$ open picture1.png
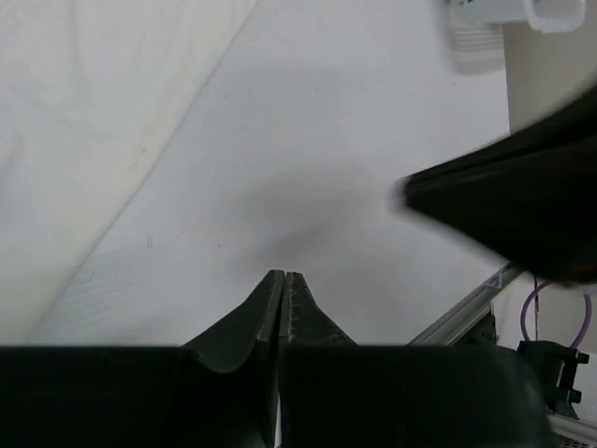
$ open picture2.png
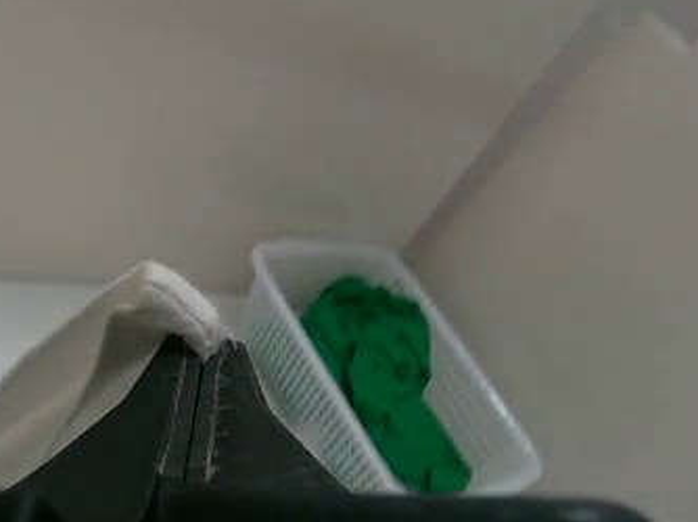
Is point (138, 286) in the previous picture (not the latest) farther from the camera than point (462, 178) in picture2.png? Nope.
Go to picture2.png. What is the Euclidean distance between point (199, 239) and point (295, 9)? ~0.290m.
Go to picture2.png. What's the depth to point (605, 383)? ~0.916m.
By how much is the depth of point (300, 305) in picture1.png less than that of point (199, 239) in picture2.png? 0.799m.
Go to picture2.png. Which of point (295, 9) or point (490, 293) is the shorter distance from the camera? Point (295, 9).
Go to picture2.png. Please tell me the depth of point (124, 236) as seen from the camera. ~0.841m.
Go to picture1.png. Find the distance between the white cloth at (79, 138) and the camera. ~0.233m.
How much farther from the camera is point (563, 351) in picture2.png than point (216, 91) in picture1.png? 0.663m.
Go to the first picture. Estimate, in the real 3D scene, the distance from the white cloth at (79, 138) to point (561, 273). ~0.266m.
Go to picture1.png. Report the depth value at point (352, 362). ~0.040m.
